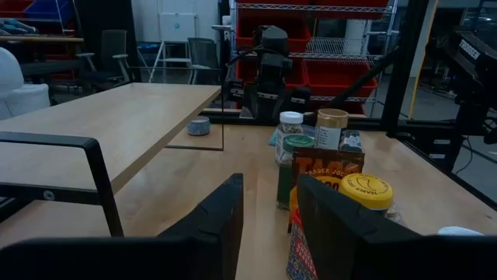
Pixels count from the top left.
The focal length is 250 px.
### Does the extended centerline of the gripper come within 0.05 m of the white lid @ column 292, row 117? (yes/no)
No

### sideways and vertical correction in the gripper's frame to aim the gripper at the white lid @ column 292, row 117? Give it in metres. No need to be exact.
0.07 right, 0.06 down

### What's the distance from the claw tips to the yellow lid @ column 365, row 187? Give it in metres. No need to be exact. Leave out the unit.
0.16

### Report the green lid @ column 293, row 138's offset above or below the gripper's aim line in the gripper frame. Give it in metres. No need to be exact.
0.06 down

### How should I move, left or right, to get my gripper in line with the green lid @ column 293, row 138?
right

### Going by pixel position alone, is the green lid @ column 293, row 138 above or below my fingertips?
Above

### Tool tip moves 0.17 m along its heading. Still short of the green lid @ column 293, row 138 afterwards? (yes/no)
Yes

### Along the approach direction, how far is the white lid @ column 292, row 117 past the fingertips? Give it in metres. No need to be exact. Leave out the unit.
0.36

